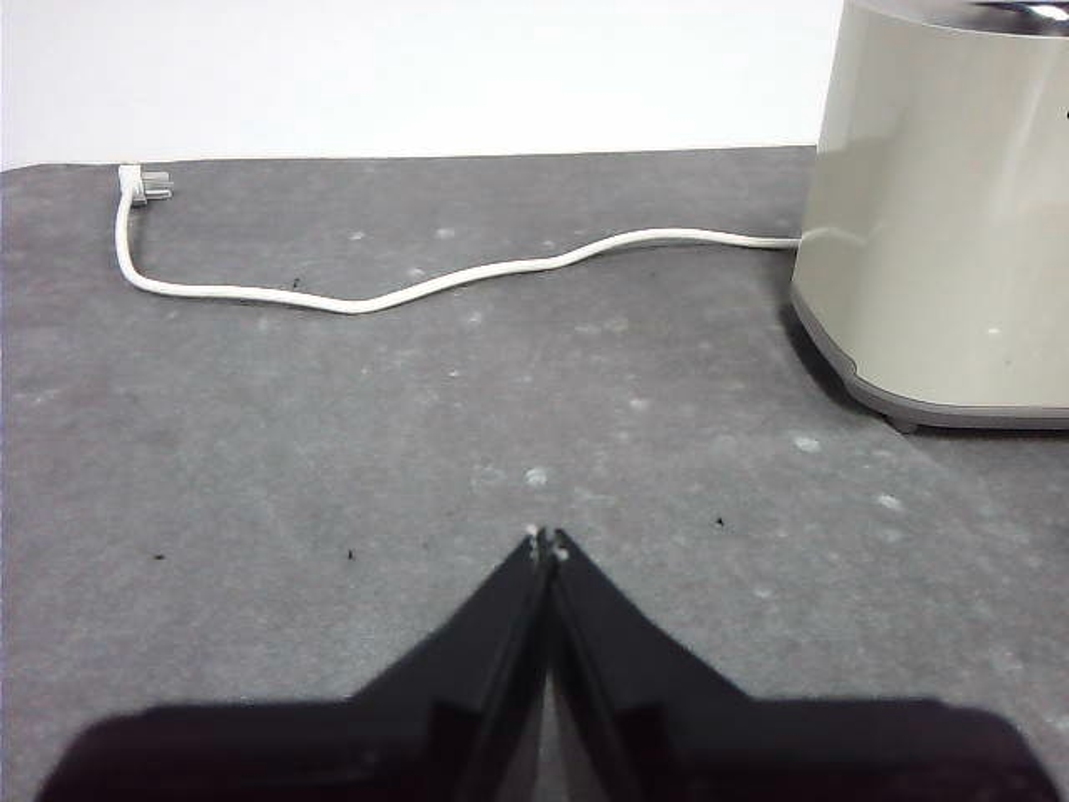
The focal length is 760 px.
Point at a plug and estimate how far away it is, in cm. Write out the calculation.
Location: (151, 184)
Edges: (121, 184), (172, 184)
Span in pixels = 172 - 121 = 51 px
Real span ≈ 4.2 cm
Distance = focal length × real span / span in pixels = 760 × 4.2 / 51 = 62.6 cm
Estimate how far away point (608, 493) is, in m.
0.32
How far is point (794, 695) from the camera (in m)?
0.24
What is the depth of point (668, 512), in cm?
31.2
